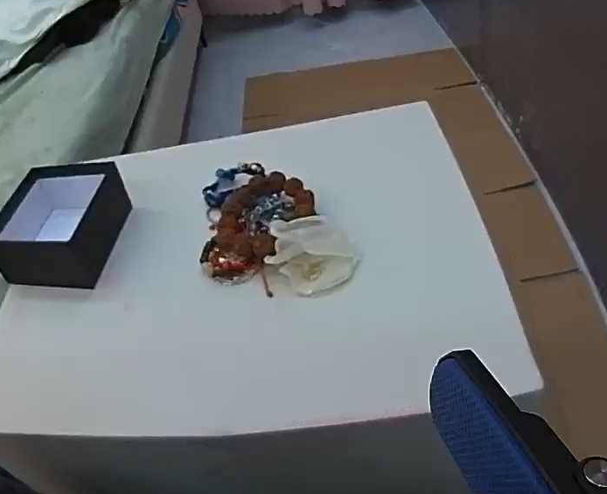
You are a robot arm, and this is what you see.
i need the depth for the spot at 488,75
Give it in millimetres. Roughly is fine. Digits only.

1328

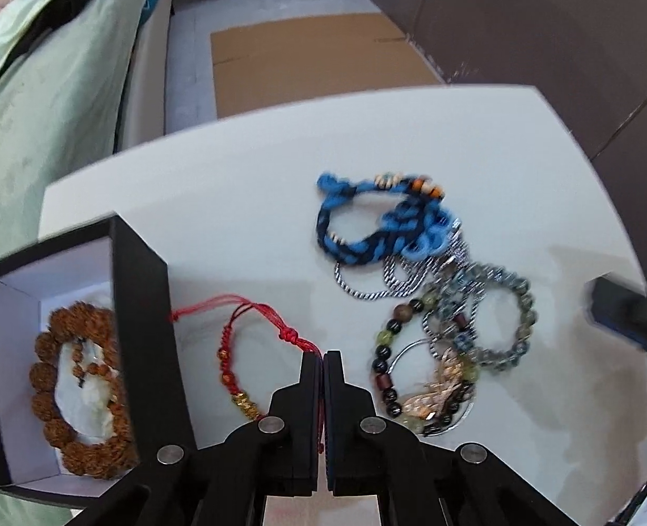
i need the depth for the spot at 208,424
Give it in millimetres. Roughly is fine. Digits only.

136

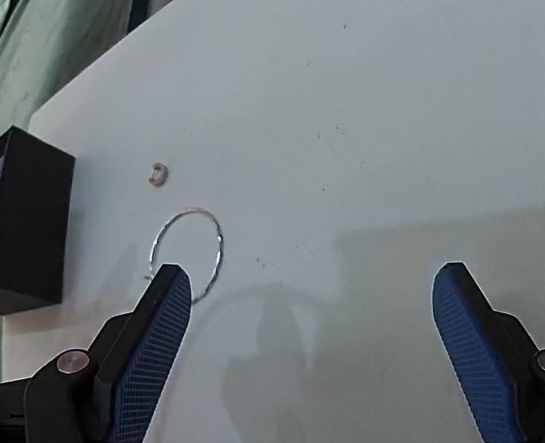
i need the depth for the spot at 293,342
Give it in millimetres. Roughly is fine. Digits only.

172

